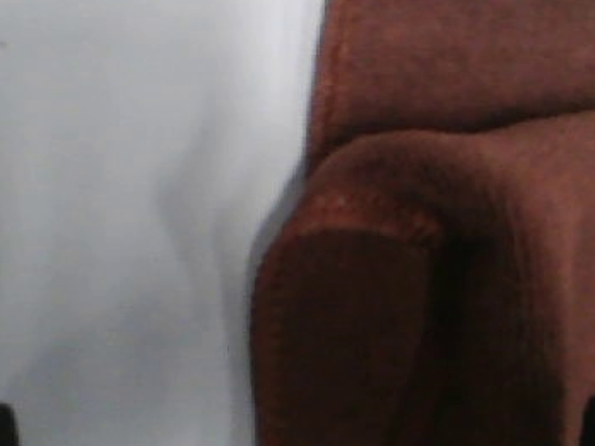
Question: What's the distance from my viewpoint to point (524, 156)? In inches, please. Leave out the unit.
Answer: 5

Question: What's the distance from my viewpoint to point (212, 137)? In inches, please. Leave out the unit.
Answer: 5

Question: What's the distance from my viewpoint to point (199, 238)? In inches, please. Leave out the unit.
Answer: 5

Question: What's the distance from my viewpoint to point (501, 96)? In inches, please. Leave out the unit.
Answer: 6

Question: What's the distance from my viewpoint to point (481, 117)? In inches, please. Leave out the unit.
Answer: 6

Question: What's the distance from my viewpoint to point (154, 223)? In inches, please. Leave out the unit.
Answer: 5

